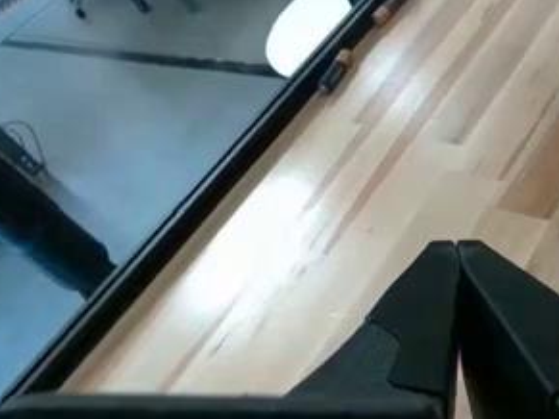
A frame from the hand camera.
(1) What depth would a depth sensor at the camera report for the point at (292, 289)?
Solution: 42.1 cm
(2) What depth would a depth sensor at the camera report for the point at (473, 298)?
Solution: 8.4 cm
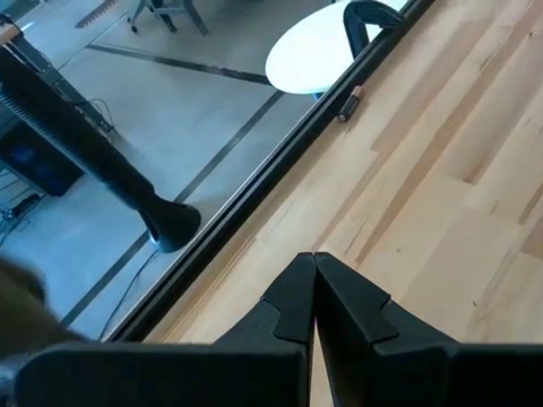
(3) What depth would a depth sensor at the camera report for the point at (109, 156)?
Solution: 138.2 cm
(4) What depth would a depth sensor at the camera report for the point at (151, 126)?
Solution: 259.7 cm
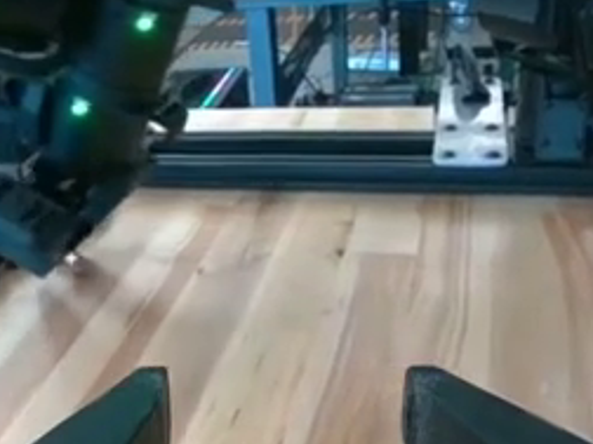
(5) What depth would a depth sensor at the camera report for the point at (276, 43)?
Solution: 163.7 cm
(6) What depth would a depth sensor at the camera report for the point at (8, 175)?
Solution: 40.8 cm
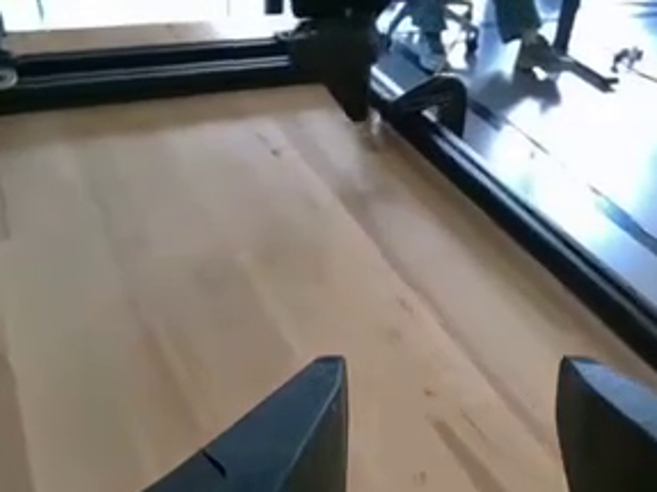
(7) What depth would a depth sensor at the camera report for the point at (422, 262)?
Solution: 47.7 cm
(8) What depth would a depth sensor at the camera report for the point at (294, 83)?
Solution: 70.1 cm
